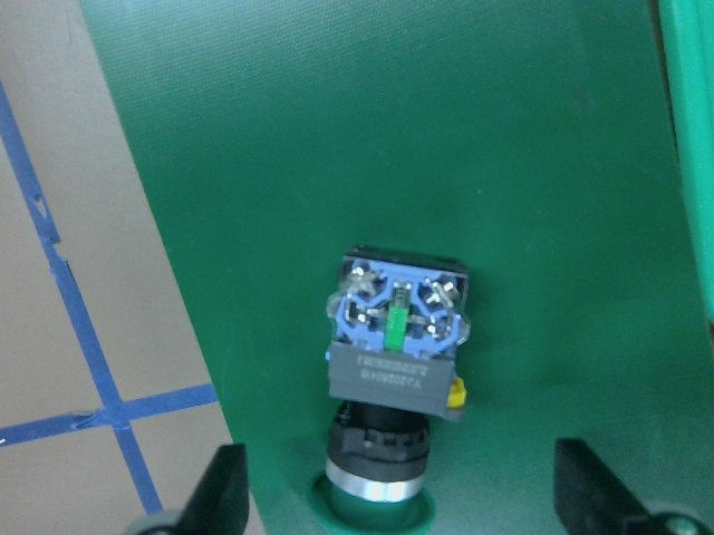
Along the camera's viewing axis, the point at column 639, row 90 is 13.8 centimetres out.
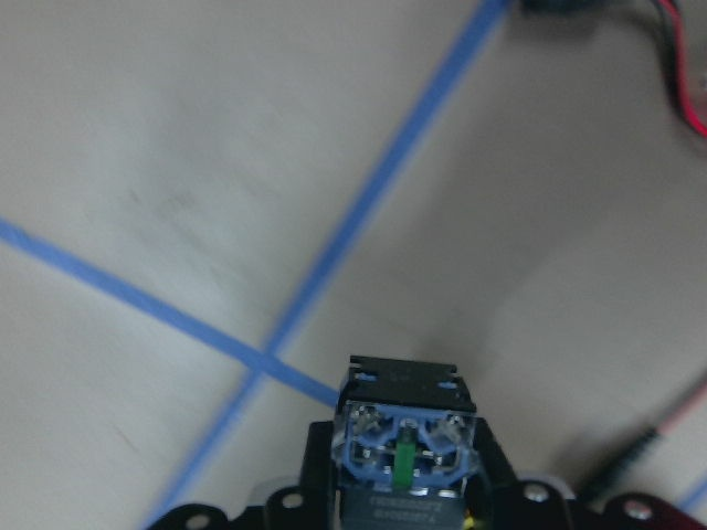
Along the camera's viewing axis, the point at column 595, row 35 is 19.1 centimetres out.
